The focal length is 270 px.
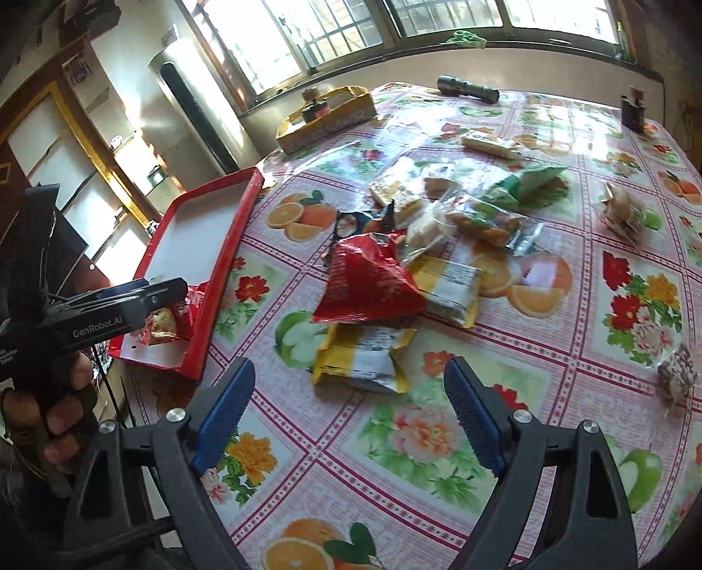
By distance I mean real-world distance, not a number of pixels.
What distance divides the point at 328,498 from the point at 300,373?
9.5cm

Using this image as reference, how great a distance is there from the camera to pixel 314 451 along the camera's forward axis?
0.488 feet

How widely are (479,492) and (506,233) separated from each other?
0.181m

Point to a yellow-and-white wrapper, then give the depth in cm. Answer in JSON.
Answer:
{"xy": [363, 355], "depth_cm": 16.8}

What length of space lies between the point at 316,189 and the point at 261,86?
6.841 ft

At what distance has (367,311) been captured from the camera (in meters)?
0.179

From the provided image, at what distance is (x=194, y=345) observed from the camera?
21.4cm

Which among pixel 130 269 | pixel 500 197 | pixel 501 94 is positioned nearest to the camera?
pixel 500 197

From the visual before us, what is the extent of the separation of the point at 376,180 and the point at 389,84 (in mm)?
476

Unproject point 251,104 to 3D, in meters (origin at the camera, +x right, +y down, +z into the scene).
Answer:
(-0.761, -1.456, 1.660)

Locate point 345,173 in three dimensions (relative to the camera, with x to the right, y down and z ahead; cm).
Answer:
(-0.3, -15.3, 33.4)

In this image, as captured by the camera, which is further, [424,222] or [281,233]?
[281,233]

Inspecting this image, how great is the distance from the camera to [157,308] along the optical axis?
214mm

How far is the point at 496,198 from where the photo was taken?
200mm

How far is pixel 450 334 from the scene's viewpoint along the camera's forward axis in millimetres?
168

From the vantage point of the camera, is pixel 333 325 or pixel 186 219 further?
pixel 186 219

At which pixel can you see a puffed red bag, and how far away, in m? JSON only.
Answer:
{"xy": [368, 280], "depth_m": 0.178}

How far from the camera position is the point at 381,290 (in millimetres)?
175

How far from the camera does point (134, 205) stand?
146.1 centimetres
